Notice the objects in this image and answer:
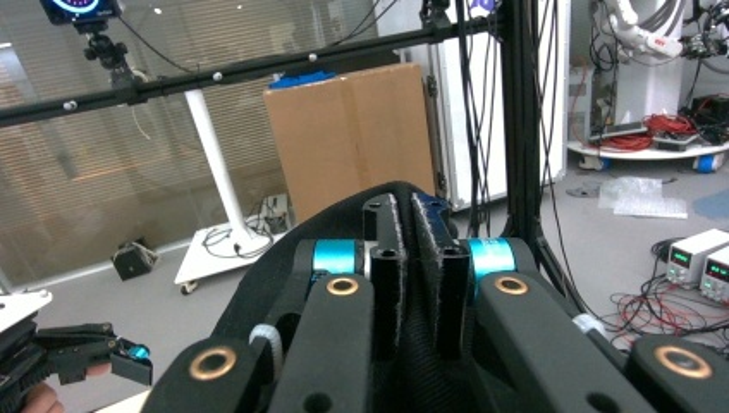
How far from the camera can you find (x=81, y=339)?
0.332 m

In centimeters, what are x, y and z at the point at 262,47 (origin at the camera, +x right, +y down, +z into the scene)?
(-62.0, -96.1, 225.6)

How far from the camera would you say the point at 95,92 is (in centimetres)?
85.1

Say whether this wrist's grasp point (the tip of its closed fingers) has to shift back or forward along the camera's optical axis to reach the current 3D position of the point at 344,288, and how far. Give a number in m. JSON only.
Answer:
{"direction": "back", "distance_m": 0.040}

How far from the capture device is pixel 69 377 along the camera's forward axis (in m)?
0.319

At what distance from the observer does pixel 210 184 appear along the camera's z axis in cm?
245.9

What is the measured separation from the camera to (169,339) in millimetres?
1659

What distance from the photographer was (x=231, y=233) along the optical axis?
7.531 feet

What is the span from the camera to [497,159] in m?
1.843

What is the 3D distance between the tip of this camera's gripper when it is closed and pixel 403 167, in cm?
167.5

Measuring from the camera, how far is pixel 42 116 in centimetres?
82.4

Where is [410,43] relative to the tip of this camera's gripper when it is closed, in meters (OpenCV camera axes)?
(0.116, -0.452, 0.912)

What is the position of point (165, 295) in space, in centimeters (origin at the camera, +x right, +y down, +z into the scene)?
(-106.7, 47.9, 199.8)

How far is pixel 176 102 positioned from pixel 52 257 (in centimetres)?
125.0

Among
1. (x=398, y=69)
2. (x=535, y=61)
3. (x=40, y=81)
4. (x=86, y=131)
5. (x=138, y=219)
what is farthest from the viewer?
(x=138, y=219)

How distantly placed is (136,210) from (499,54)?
228.9 cm

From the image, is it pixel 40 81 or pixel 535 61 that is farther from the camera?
pixel 40 81

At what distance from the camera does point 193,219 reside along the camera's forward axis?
8.166ft

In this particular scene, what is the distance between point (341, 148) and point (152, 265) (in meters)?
1.479

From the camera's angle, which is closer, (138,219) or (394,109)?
(394,109)

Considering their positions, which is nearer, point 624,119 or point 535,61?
point 535,61

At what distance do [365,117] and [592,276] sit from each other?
3.781ft

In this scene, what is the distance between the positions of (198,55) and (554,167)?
2.155m

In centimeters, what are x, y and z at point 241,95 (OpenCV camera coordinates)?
(-77.4, -69.5, 234.7)

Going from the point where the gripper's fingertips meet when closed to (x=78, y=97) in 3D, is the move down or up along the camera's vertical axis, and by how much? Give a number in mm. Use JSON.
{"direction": "up", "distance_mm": 253}

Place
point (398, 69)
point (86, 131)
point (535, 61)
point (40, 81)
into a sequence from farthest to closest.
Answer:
point (86, 131), point (40, 81), point (398, 69), point (535, 61)

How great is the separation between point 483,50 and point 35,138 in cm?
245.1
